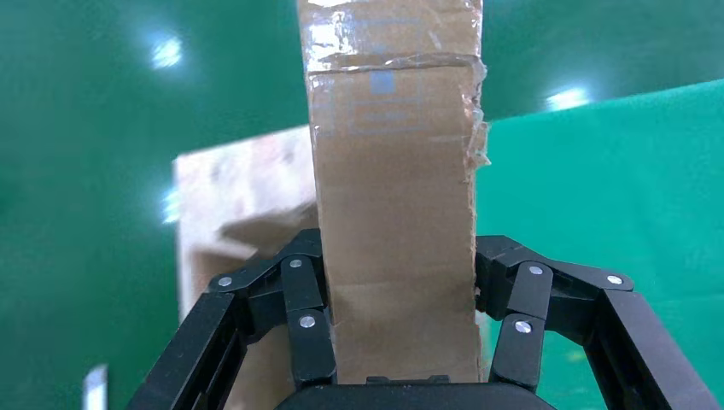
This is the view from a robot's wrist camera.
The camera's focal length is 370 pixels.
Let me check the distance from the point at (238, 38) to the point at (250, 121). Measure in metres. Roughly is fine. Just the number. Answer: 0.16
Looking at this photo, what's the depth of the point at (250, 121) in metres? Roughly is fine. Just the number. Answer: 0.63
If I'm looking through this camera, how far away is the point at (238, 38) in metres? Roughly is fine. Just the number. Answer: 0.65
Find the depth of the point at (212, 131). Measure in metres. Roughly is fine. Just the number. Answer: 0.64
